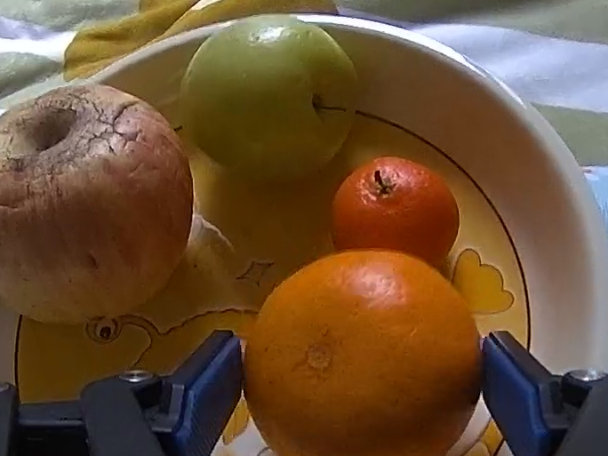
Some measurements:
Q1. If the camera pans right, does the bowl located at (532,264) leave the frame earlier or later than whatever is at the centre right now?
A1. later

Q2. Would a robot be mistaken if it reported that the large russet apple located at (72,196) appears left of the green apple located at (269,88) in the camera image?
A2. no

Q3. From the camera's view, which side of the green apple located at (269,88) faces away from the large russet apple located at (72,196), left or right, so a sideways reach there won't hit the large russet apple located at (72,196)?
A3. right

